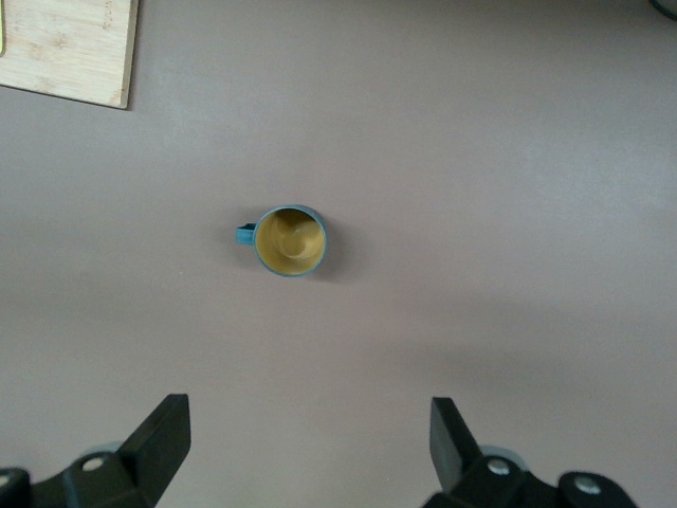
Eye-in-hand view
[request] How far is the surface at <115, 128> located from the surface at <280, 356>? In inches, please.
[reply] Approximately 15.0 inches
[request] How far is the surface at <29, 369> located from the surface at <559, 481>? In inches, please.
[reply] Approximately 28.4 inches
[request] How far is the surface at <268, 73> located from the surface at <191, 284>? In inches, please.
[reply] Approximately 11.8 inches
[request] How far from the camera would you say the surface at <268, 73> is? In inches, please.
[reply] Approximately 20.6 inches
[request] Quick one: depth of the surface at <559, 481>? In inches, please.
[reply] Approximately 3.8 inches
